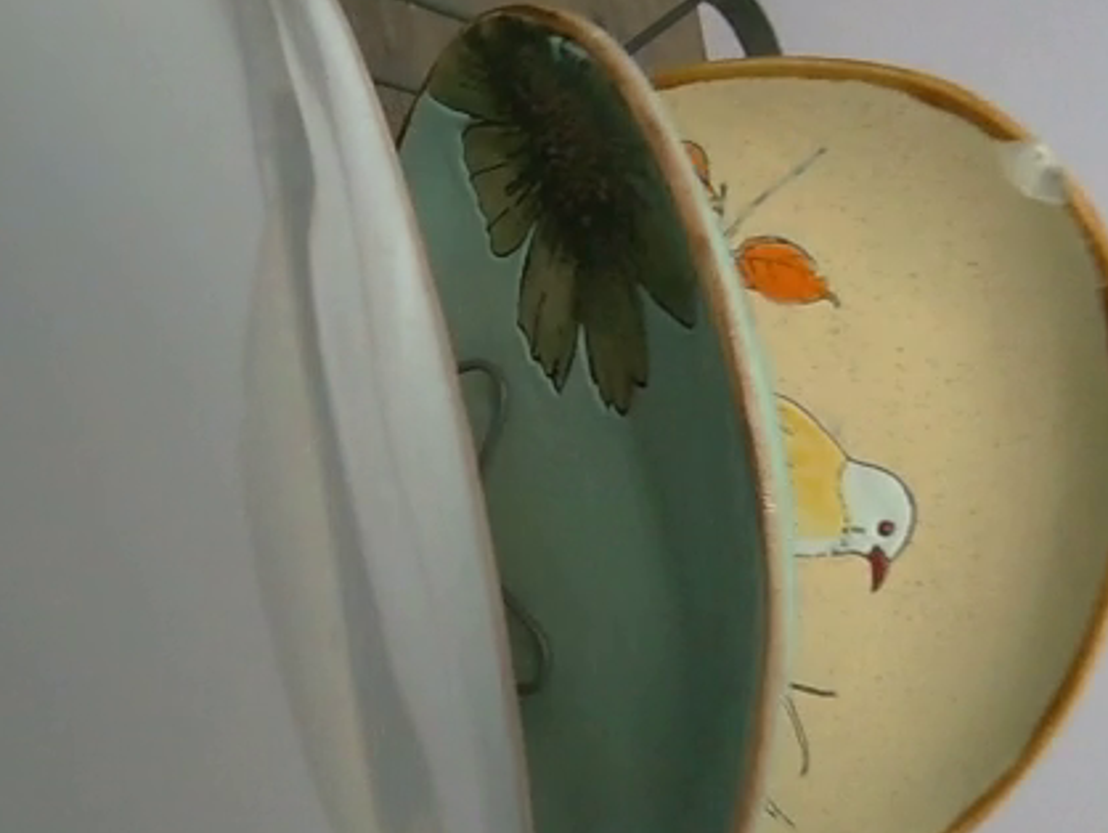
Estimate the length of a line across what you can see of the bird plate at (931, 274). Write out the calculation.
Real size ~ 15.7 cm
Edges: (881, 67), (973, 826)
Apparent size = sqrt((973 - 881)**2 + (826 - 67)**2) = 765 px
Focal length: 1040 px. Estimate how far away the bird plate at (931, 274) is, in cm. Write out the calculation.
Depth = focal length * real size / apparent size = 1040 * 15.7 / 765 = 21.3 cm
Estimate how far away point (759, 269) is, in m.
0.249
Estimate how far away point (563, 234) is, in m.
0.196
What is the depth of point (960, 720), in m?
0.217
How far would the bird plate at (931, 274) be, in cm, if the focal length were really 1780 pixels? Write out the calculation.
Depth = focal length * real size / apparent size = 1780 * 15.7 / 765 = 36.5 cm
